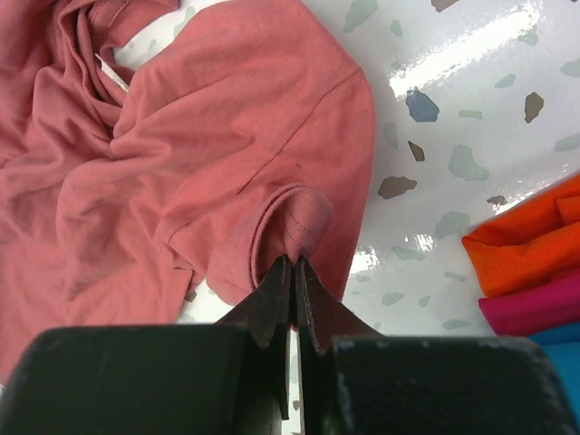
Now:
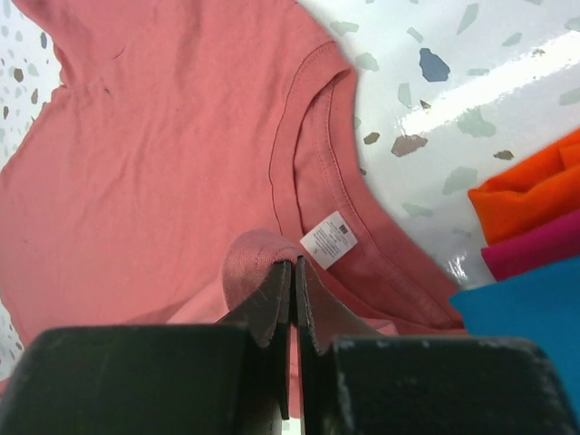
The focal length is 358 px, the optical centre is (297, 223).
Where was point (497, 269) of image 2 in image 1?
[497, 323]
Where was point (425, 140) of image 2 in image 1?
[414, 183]
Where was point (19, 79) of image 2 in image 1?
out of view
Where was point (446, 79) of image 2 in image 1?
[435, 119]
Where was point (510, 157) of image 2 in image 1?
[504, 203]
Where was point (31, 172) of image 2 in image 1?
out of view
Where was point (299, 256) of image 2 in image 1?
on the gripper
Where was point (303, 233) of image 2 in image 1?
hidden
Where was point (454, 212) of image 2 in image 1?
[446, 256]
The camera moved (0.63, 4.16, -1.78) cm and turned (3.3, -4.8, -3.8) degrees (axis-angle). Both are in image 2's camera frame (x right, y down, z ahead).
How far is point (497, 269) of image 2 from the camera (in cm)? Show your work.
In image 1: (497, 323)
Lens distortion: small
Without the rotation = (497, 323) rotated by (-3.3, 4.8, 3.8) degrees = (534, 367)
Parallax in y = 367 - 269 = 98 px
Pixels from centre = 367 - 223 = 144 px
Depth = (focal length · move down - pixels from centre · move ahead) / parallax = (358 · 4.16 - 144 · (-1.78)) / 98 = (1489.28 - (-256.32)) / 98 = 1745.6 / 98 = 17.8 cm
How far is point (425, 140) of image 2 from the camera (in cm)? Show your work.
In image 1: (414, 183)
Lens distortion: small
Without the rotation = (414, 183) rotated by (-3.3, 4.8, 3.8) degrees = (449, 212)
Parallax in y = 212 - 140 = 72 px
Pixels from centre = 212 - 223 = -11 px
Depth = (focal length · move down - pixels from centre · move ahead) / parallax = (358 · 4.16 - (-11) · (-1.78)) / 72 = (1489.28 - 19.58) / 72 = 1469.7 / 72 = 20.4 cm
